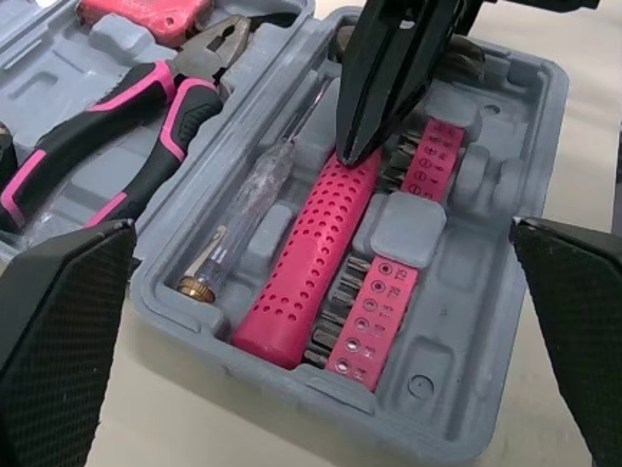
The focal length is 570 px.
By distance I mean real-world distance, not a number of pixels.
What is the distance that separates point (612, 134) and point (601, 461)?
0.217 m

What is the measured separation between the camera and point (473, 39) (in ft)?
0.894

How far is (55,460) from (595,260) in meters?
0.075

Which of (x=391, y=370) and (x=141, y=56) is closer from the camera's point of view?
(x=391, y=370)

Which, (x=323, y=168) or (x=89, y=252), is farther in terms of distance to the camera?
(x=323, y=168)

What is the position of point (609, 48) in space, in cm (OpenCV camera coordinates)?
(15.5, -9.6, 29.2)

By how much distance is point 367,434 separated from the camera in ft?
0.546

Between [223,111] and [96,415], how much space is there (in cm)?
17.6

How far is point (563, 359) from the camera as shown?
90 millimetres

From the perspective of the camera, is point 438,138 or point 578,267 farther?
point 438,138

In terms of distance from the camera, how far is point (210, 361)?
0.589 ft

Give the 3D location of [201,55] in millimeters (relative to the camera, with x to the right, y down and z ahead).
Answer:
(-52, -84, 260)

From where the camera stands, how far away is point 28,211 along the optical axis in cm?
21.2

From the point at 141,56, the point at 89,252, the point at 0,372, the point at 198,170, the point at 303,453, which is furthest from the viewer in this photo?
the point at 141,56

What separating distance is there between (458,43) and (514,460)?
0.604ft

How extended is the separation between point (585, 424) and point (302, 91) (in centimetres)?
19.3

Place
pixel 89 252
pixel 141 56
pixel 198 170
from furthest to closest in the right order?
pixel 141 56, pixel 198 170, pixel 89 252

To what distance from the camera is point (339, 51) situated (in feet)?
0.884

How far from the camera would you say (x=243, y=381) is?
0.184m

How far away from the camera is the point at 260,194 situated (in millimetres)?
212

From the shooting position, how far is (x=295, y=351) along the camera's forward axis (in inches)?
7.08

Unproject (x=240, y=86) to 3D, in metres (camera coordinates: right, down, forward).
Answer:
(-0.032, -0.066, 0.250)

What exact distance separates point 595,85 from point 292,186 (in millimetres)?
164
